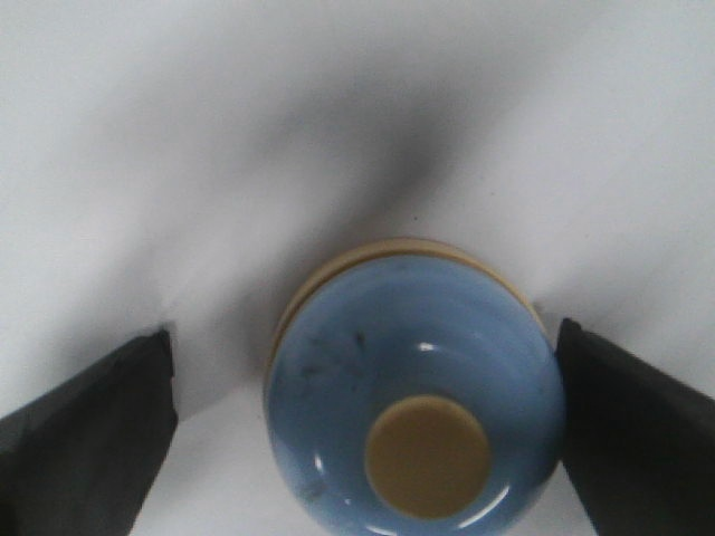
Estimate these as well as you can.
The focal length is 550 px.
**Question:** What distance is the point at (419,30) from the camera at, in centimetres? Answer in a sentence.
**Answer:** In camera coordinates, the point at (419,30) has a depth of 12.5 centimetres.

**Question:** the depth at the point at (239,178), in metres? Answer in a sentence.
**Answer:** The point at (239,178) appears at a camera distance of 0.123 metres.

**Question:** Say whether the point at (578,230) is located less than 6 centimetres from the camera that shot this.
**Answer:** no

